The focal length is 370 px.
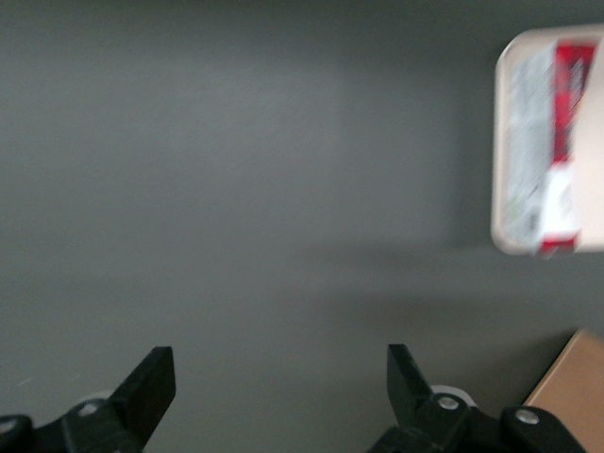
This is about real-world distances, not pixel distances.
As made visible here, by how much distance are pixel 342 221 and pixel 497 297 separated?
0.239 metres

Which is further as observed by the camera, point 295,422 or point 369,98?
point 295,422

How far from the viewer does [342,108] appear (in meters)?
0.467

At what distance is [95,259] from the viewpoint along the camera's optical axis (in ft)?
1.714

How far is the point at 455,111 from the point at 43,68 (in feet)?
1.762

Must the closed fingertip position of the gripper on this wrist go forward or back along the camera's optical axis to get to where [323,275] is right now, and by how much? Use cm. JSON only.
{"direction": "forward", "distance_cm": 34.4}

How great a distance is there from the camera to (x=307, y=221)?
495 mm

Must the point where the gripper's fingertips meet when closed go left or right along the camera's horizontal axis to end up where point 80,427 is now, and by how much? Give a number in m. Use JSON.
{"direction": "left", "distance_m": 0.046}

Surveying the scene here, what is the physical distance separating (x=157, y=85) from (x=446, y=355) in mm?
541

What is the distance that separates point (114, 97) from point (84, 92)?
4.1cm

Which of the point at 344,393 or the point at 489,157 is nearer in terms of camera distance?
the point at 489,157

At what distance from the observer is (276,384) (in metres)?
0.543

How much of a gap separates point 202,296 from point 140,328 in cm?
11.0

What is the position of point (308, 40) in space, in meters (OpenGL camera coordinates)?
(0.004, 0.239, -0.455)

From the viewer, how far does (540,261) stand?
19.20 inches

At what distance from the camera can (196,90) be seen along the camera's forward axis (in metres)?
0.473

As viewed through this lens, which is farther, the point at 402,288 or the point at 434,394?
the point at 402,288

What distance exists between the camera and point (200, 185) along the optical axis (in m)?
0.495

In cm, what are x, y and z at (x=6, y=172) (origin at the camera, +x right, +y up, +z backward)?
(-41.5, 8.2, -50.7)

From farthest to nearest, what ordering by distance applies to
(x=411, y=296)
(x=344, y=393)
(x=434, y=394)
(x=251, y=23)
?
(x=344, y=393) > (x=411, y=296) > (x=251, y=23) > (x=434, y=394)

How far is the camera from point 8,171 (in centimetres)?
50.6

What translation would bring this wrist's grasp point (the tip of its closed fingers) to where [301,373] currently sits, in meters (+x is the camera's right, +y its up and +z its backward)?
(0.008, -0.156, -0.374)

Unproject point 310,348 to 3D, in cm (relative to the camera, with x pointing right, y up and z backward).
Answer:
(0.9, -17.0, -52.9)

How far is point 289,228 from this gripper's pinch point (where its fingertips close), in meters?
0.340

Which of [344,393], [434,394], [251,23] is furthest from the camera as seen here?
[344,393]

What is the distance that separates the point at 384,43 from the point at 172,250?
1.281ft

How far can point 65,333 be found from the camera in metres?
0.547
